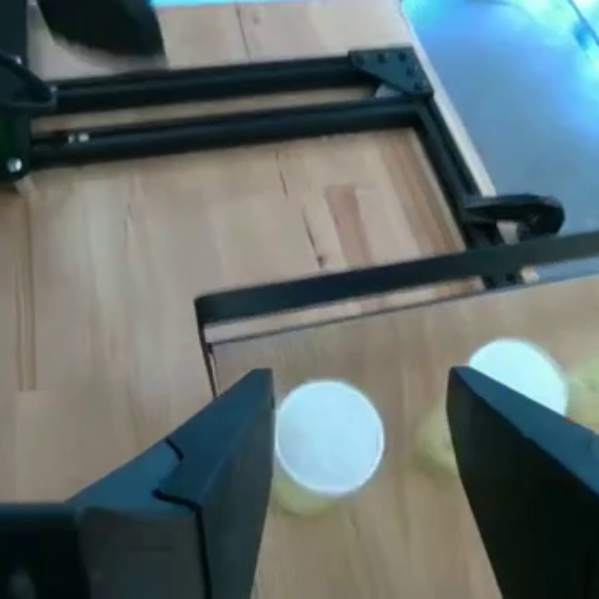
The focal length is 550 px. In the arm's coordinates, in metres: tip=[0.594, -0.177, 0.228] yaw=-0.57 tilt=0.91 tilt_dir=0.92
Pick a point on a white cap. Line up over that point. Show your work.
White cap: at (328, 436)
Going straight down, the gripper lands at: (353, 426)
Error right in the picture ≈ -0.007 m
Error up in the picture ≈ -0.002 m
Picture right, in the arm's axes = (cos(yaw), sin(yaw)) = (cos(-0.57), sin(-0.57)) = (0.842, -0.540)
Picture up, in the arm's axes = (-sin(yaw), cos(yaw)) = (0.540, 0.842)
Move = error right × picture right + error up × picture up = -0.007 × (0.842, -0.540) + (-0.002) × (0.540, 0.842) = (-0.007, 0.002) m
Target = tip + move = (0.594, -0.177) + (-0.007, 0.002) = (0.587, -0.175) m
Length of the move = √((-0.007)² + 0.002²) = 0.007 m
Lined up already (within 0.02 m)? 0.007 < 0.02, so yes
